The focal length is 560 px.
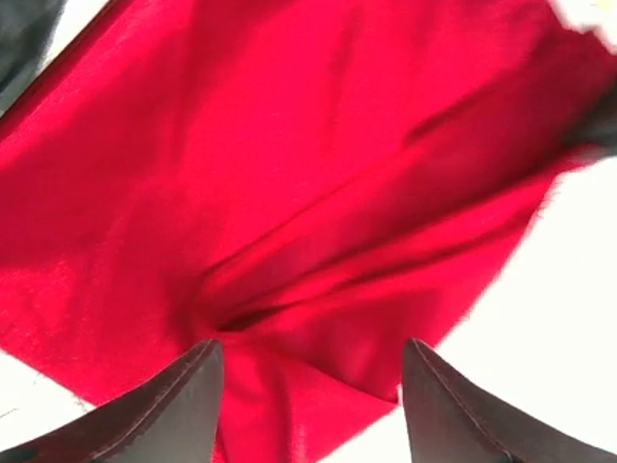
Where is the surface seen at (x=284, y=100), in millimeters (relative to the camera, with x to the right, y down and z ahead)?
(-8, -46, 204)

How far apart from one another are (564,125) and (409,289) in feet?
0.302

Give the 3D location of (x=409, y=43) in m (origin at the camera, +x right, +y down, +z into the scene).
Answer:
(0.039, -0.071, 0.220)

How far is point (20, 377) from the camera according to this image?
0.618ft

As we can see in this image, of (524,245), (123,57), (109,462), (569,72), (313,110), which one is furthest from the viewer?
(524,245)

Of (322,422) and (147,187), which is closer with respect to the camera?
(147,187)

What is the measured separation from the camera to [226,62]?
194mm

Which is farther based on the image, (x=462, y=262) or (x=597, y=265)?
(x=597, y=265)

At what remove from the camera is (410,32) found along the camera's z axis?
22.0 cm

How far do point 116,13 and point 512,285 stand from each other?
19.7 cm

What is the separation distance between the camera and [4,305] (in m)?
0.178

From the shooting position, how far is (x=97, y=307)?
0.625ft

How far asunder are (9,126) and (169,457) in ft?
0.422

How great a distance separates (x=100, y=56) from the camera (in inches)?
7.09

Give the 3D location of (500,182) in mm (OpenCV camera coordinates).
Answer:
(77, -19, 226)

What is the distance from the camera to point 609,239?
279mm

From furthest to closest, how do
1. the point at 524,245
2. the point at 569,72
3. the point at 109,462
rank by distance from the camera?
the point at 524,245, the point at 569,72, the point at 109,462

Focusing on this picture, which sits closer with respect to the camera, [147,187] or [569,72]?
[147,187]

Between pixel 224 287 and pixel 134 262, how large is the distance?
0.033 metres

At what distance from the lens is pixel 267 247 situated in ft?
0.687

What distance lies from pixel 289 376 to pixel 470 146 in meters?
0.116

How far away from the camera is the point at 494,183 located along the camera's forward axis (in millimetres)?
226

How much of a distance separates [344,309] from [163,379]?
0.372ft
